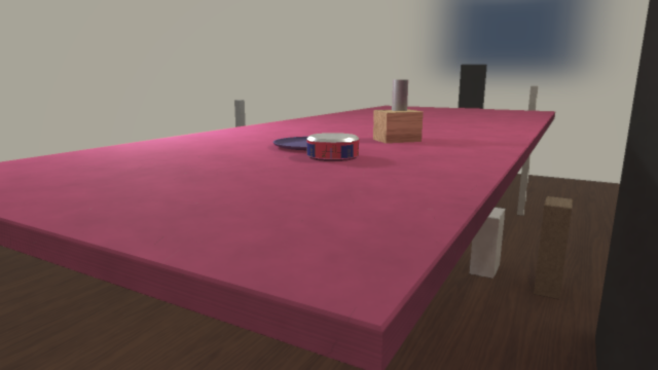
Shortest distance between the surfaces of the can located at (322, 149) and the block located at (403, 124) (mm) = 144
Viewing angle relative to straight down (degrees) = 76
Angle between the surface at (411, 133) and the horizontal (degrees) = 90
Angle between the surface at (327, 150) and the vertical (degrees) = 0
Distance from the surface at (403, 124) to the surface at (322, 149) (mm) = 259
